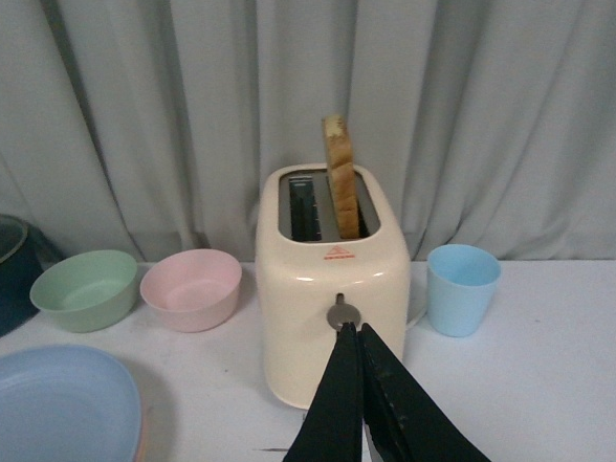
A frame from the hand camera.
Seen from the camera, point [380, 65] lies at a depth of 41 centimeters.
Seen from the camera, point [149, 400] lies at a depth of 40 centimeters.
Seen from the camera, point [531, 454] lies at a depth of 35 centimeters.
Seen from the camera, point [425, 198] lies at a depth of 51 centimeters.
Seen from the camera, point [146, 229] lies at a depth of 55 centimeters.
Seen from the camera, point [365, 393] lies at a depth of 8 centimeters.
